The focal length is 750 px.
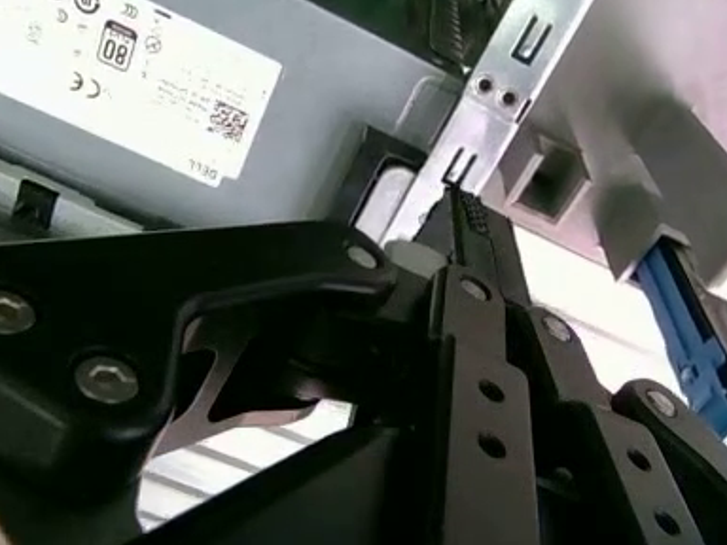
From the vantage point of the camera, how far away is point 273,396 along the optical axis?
10.8cm

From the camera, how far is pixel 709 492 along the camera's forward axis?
0.331 feet

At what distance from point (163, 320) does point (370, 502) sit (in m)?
0.03

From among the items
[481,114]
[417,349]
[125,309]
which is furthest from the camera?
[481,114]

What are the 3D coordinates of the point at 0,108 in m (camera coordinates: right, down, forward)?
(-0.102, -0.046, 0.217)

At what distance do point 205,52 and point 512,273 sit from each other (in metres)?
0.11

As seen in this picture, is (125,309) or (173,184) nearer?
(125,309)

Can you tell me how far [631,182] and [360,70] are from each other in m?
0.22

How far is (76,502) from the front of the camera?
0.07 m

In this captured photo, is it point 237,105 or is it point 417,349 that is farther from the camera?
point 237,105

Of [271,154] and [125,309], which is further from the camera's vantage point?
[271,154]

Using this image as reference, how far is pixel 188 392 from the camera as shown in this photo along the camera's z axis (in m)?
0.10

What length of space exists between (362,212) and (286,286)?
0.11 m

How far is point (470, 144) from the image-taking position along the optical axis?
0.20 meters

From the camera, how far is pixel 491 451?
86mm

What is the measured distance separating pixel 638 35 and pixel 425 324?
0.28m

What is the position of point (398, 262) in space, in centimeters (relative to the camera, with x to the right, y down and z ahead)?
(0.6, -0.2, 13.0)

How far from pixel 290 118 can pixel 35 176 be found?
0.08 metres

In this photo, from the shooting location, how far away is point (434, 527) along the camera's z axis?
0.07m

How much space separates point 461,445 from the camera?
81mm

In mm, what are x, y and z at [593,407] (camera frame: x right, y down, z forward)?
(31, 18, 99)

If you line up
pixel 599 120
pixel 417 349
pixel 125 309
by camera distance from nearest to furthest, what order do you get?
pixel 125 309 → pixel 417 349 → pixel 599 120

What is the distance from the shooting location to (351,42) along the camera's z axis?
19.9 centimetres
